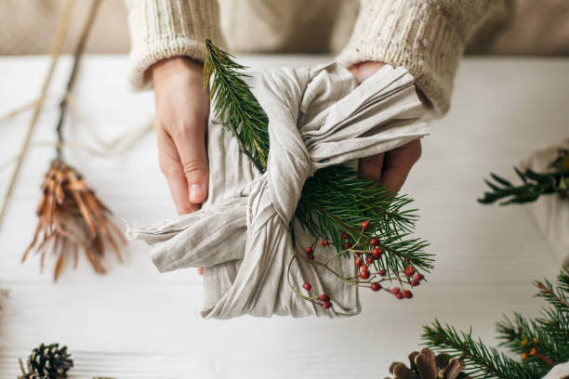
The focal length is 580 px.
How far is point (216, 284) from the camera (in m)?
0.52
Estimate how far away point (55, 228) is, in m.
0.69
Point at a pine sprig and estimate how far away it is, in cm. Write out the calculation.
Location: (326, 185)
Endpoints: (204, 75), (429, 270)
Span in the image = sqrt((429 - 204)**2 + (270 - 75)**2) = 298 px
True span ~ 26.0 cm
Depth = focal length * true span / span in the image = 580 * 26.0 / 298 = 50.6 cm
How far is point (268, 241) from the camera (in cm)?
49.0
